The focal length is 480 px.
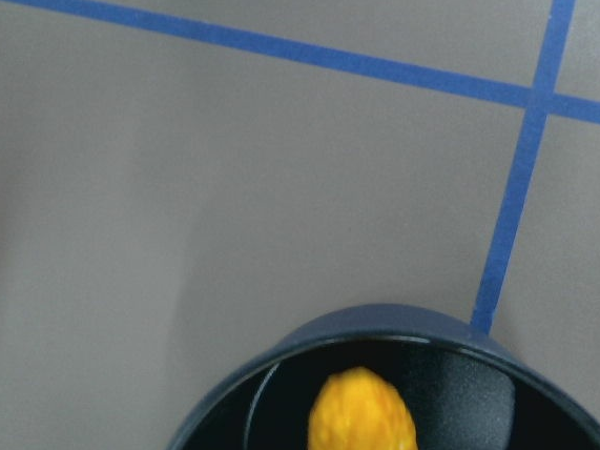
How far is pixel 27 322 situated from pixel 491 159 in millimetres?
263

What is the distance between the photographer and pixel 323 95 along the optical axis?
0.243m

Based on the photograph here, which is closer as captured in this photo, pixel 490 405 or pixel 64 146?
pixel 490 405

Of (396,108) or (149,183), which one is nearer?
(396,108)

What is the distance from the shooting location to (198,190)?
0.841ft

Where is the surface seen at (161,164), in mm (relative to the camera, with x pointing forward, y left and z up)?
(260, 74, 32)

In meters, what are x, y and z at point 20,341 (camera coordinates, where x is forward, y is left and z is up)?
(0.277, 0.157, -0.065)

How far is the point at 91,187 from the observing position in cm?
26.7

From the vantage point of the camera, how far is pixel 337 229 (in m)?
0.243

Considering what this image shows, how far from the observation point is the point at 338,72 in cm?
24.2

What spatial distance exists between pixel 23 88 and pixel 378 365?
24.5 cm

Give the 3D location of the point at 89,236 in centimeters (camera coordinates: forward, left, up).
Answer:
(26.8, 11.5, -0.6)

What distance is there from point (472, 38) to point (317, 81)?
0.077 meters

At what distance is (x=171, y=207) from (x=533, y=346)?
193 millimetres

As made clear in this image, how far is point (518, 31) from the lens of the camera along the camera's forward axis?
226mm

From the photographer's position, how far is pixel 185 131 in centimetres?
25.7

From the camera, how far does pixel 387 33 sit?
0.237 metres

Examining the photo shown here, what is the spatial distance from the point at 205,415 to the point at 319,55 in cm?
17.4

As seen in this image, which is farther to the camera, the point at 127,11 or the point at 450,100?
the point at 127,11

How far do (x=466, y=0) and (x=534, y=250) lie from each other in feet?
0.408

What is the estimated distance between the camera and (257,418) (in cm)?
24.5
